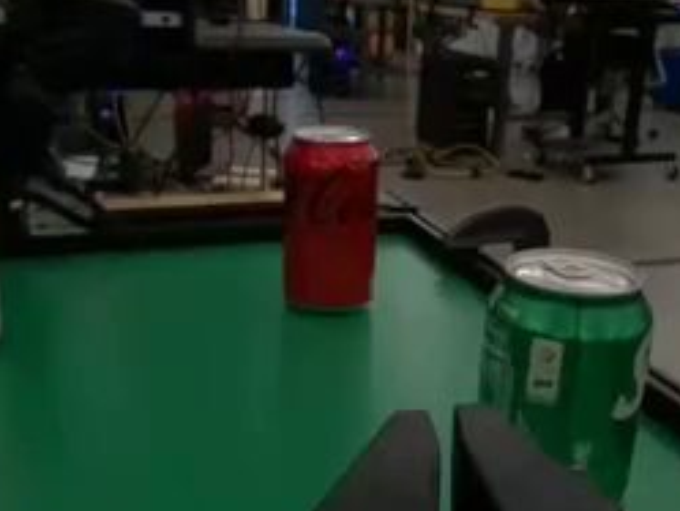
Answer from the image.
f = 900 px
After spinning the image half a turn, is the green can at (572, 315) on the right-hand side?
No
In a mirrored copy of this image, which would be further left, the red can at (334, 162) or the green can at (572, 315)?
The green can
